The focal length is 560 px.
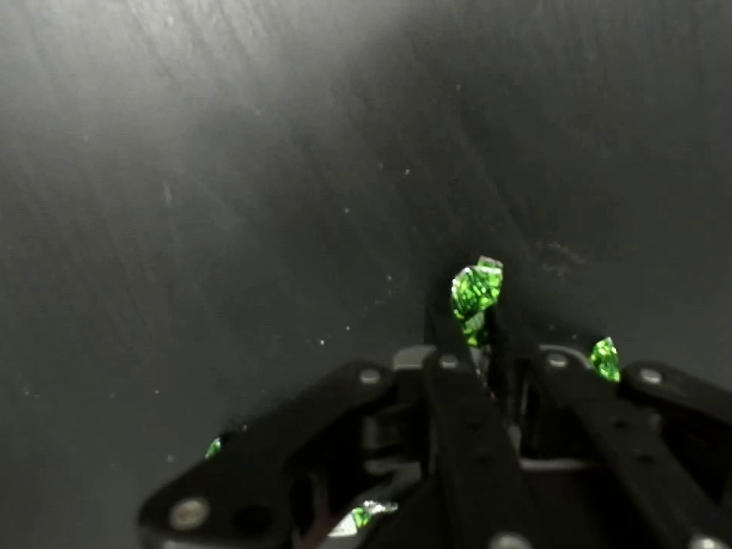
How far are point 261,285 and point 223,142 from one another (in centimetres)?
4.8

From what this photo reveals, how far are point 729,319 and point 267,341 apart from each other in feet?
0.501

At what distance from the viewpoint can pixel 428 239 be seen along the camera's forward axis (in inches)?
6.97

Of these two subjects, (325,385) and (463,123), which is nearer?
(325,385)

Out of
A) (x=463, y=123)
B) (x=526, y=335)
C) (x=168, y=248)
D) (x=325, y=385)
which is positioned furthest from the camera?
(x=168, y=248)

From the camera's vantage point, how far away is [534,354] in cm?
13.2

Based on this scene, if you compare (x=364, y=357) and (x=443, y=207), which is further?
(x=364, y=357)

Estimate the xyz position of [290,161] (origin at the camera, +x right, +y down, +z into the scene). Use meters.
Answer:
(-0.023, -0.035, 0.171)

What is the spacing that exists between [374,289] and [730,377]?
0.124 metres

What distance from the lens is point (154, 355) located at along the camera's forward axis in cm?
20.2

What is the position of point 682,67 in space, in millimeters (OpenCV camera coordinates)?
(86, -57, 153)

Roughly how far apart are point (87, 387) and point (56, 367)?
1.3cm

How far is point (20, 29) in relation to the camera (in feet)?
0.529

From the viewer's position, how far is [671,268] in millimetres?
175

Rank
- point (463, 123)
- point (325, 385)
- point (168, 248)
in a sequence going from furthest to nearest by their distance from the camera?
point (168, 248) → point (463, 123) → point (325, 385)

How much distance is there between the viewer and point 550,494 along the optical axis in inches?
3.51

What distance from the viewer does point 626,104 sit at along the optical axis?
0.158 m

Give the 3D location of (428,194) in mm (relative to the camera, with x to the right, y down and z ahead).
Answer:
(19, -25, 172)

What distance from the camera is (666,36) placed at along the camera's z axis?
0.150 metres

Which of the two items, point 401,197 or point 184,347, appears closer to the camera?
point 401,197

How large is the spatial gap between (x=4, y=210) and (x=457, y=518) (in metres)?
0.178

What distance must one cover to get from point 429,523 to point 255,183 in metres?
0.120

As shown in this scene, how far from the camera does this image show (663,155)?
0.531ft
